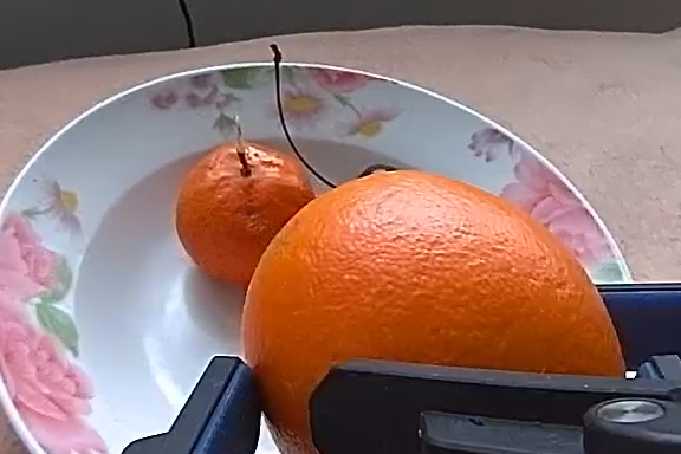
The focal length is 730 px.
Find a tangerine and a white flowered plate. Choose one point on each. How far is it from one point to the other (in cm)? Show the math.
Tangerine: pixel (240, 192), depth ≈ 19.0 cm
White flowered plate: pixel (96, 315), depth ≈ 17.3 cm
Difference in the image plane ≈ 4.9 cm
Depth difference = 19.0 - 17.3 = 1.7 cm
Total distance = sqrt(difference in the image plane^2 + depth difference^2) = sqrt(4.9^2 + 1.7^2) = 5.2 cm
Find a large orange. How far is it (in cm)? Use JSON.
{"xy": [391, 267], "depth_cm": 10.9}
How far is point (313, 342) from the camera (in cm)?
10.7
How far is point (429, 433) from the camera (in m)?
0.08
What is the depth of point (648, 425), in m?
0.06
